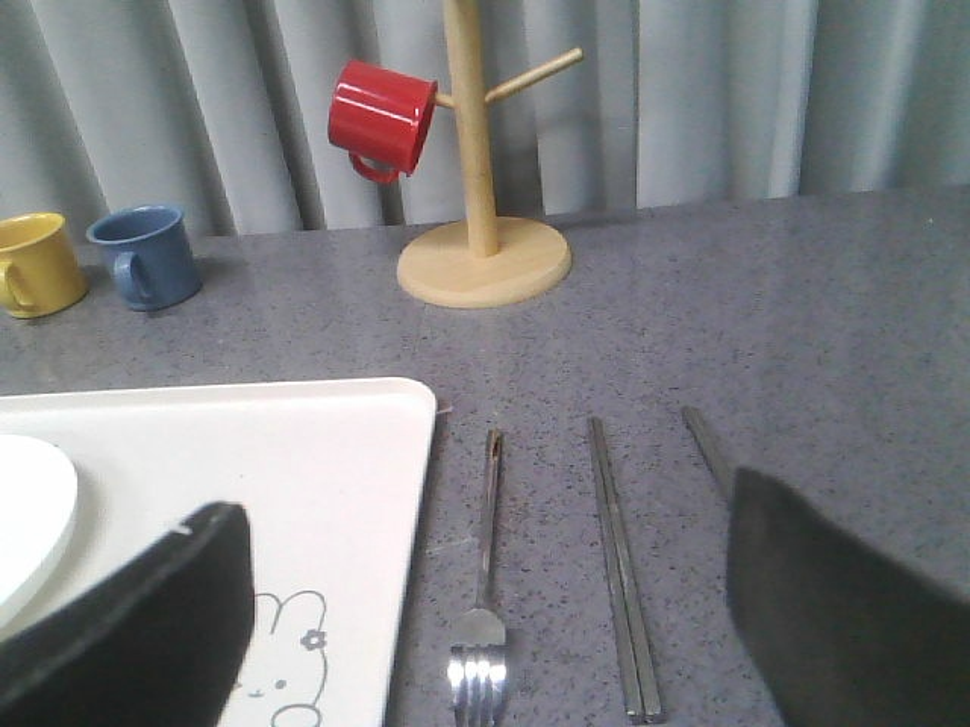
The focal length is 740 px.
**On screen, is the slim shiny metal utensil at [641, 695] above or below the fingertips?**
Below.

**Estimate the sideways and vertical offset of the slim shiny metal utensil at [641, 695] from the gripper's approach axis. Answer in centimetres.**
6.2 cm right, 17.1 cm down.

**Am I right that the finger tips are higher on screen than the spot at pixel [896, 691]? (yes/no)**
Yes.

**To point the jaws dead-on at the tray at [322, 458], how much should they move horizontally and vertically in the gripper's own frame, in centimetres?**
10.0 cm left, 14.9 cm down.

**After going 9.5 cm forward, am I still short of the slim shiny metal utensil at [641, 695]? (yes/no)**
Yes.

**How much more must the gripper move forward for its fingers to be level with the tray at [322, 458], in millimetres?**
About 296 mm.

